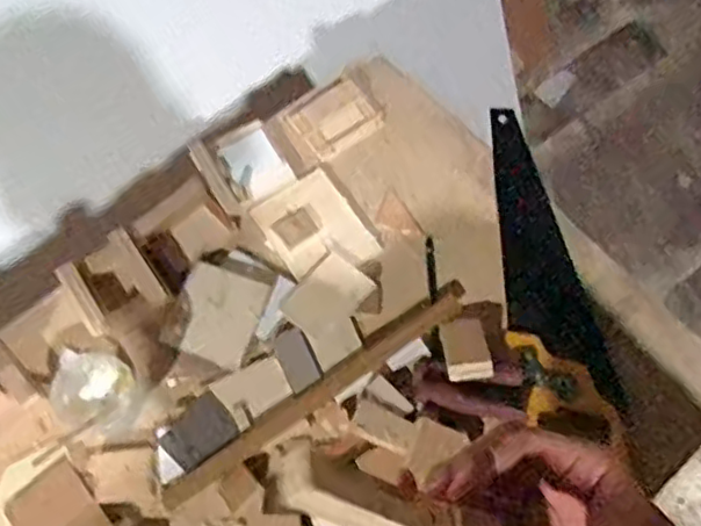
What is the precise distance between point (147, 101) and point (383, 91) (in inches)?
20.26

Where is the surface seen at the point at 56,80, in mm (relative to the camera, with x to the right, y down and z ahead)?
(-444, -275, 1119)

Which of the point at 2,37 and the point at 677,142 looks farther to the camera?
the point at 677,142

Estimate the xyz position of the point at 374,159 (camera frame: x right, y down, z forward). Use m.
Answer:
(0.026, -0.112, 0.803)

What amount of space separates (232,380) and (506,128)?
40.8 cm

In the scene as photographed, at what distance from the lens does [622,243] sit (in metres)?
1.692

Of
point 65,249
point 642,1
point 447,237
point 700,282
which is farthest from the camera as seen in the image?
point 642,1

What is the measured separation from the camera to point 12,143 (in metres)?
1.110

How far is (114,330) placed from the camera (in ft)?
2.281

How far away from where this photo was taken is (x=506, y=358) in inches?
27.05

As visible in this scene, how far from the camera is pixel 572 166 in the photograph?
1728mm

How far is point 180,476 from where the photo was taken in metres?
0.648

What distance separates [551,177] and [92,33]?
3.556ft

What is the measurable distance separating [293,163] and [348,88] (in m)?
0.103

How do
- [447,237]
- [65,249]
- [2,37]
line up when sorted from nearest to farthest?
[447,237] < [2,37] < [65,249]

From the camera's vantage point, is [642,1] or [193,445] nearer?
[193,445]

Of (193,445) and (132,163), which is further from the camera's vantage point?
(132,163)

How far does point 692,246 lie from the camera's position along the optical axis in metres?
1.646

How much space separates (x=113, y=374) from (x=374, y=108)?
1.301 ft

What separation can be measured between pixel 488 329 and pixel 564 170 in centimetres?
113.4

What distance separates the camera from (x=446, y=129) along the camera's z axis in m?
0.818

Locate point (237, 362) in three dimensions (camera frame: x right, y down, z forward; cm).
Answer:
(-10.6, 9.3, 69.3)

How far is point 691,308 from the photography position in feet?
5.163
